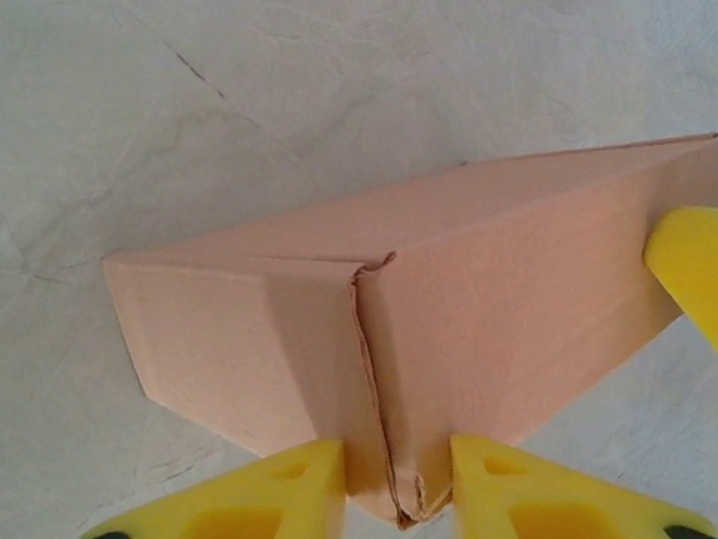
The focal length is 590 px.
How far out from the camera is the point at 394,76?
216 mm

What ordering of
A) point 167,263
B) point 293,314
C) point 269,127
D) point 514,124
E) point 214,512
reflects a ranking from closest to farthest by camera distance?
1. point 214,512
2. point 293,314
3. point 167,263
4. point 269,127
5. point 514,124

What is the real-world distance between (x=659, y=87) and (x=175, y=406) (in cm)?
36.3

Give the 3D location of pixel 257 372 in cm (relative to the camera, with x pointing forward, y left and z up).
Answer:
(10.9, 1.8, -1.9)

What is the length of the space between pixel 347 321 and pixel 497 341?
0.101 feet

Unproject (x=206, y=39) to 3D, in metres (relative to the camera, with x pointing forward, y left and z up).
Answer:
(0.167, 0.044, 0.066)

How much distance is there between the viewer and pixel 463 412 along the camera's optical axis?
95 mm

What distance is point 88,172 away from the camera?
0.150 m

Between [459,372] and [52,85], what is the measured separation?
0.119m

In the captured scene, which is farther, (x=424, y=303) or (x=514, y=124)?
(x=514, y=124)

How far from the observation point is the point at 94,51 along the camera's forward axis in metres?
0.148

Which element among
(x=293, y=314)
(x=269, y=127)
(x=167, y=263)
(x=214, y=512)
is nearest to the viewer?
(x=214, y=512)

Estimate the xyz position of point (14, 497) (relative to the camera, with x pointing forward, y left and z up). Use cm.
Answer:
(14.5, 8.2, -5.5)

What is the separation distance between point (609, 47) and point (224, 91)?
0.248 m

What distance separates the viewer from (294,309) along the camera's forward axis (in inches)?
3.65

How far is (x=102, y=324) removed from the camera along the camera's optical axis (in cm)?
15.5

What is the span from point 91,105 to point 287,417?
9.7cm

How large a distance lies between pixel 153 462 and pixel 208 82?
10.8cm

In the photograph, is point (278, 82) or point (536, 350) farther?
point (278, 82)

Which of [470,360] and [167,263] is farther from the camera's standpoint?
[167,263]

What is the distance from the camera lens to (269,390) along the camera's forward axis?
10.8 cm

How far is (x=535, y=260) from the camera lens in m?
0.107

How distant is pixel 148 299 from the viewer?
0.450ft
